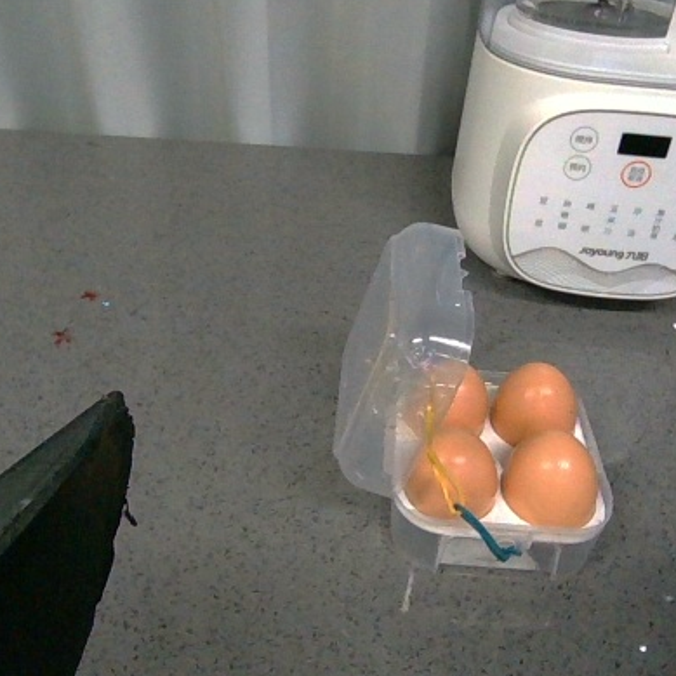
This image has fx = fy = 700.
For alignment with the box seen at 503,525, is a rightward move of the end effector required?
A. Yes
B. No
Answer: A
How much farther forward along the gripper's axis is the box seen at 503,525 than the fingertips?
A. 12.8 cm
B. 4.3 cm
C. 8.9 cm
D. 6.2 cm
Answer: A
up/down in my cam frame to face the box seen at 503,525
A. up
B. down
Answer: B
